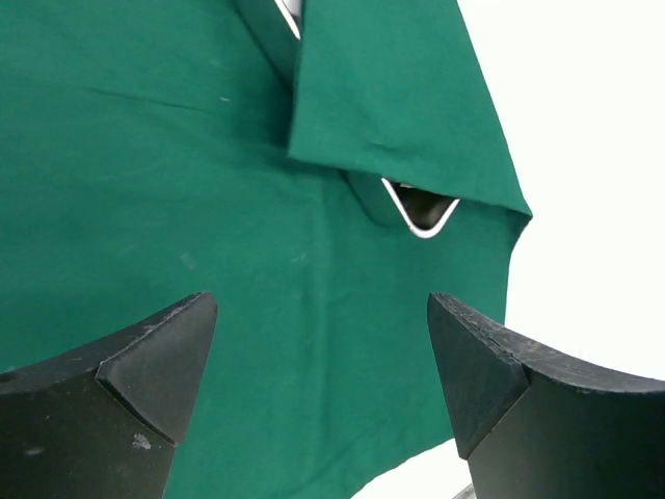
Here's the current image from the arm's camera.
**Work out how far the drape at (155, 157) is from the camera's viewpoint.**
~8.8 in

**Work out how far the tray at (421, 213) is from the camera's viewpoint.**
~12.9 in

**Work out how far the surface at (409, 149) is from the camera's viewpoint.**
~11.5 in

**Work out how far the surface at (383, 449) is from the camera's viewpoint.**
~14.5 in

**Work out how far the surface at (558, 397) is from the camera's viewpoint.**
~2.5 in

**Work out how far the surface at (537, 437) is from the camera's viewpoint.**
~2.8 in

